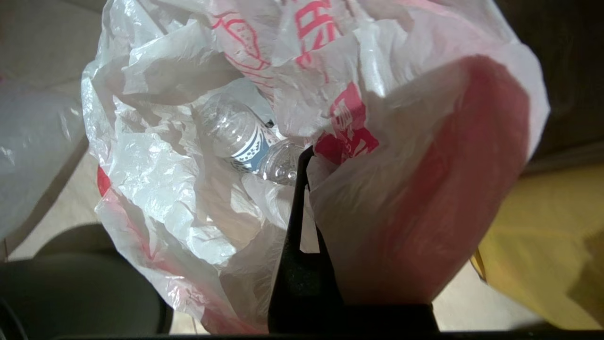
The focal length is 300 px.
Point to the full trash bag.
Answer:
(179,188)

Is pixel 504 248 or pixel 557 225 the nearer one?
pixel 557 225

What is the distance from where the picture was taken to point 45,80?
55.0cm

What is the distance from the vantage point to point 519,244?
0.367m

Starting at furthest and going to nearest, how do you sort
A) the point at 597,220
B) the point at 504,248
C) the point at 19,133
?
1. the point at 19,133
2. the point at 504,248
3. the point at 597,220

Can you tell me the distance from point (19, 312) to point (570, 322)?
59.3cm

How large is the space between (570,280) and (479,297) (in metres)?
0.165

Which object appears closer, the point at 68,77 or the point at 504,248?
the point at 504,248

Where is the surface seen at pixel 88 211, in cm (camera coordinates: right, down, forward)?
(-38.8, 7.2, 54.8)

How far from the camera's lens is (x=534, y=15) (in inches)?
17.38

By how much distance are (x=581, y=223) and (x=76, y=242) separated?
714 millimetres

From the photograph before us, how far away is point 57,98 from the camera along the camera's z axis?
535 millimetres

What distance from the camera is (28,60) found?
55.7 centimetres

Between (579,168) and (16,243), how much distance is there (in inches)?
33.01

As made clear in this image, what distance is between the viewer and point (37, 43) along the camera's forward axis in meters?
0.558

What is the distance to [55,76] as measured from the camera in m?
0.548

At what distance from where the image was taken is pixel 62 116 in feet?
1.724

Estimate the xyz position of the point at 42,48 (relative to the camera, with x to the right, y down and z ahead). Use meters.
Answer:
(-0.480, -0.228, 0.556)
